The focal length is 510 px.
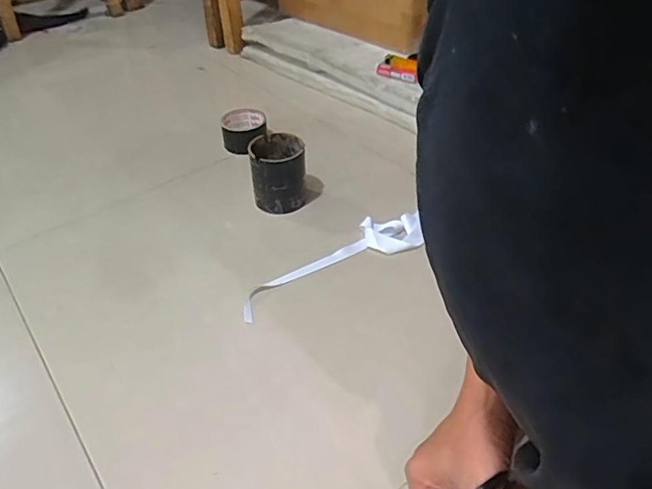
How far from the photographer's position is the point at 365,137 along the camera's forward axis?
0.94m

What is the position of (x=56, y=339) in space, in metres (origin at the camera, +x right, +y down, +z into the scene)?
(-0.309, 0.109, 0.575)

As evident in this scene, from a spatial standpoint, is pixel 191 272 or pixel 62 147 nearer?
pixel 191 272

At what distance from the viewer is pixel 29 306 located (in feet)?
2.00

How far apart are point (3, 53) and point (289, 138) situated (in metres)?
0.84

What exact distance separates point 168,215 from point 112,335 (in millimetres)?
231

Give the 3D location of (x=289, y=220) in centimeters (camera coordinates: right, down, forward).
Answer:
(-5.6, -3.6, 77.0)

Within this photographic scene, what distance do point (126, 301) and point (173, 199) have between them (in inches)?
8.73

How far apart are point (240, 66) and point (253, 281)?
2.364 feet

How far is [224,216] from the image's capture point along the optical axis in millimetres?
779

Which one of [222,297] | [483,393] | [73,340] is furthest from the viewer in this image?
[222,297]

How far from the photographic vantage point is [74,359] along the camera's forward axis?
1.835ft

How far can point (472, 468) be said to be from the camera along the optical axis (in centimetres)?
38.8

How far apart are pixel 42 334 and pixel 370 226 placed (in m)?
0.44

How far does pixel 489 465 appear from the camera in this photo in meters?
0.38

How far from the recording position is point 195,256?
2.327 ft

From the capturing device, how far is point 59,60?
1179 mm

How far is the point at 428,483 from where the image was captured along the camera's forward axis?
16.28 inches

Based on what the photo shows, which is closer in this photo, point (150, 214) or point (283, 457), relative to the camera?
point (283, 457)

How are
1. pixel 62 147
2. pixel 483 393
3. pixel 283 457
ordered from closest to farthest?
pixel 483 393 < pixel 283 457 < pixel 62 147

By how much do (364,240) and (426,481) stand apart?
0.36 meters

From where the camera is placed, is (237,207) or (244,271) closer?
(244,271)

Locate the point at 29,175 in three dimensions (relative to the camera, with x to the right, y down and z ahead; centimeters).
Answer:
(-55.1, -12.8, 93.1)
